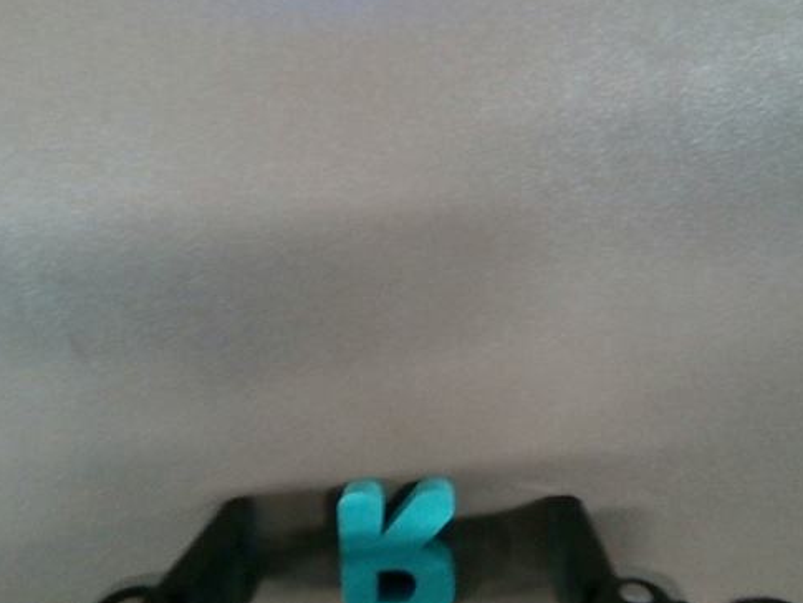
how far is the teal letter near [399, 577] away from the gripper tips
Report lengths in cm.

1.6

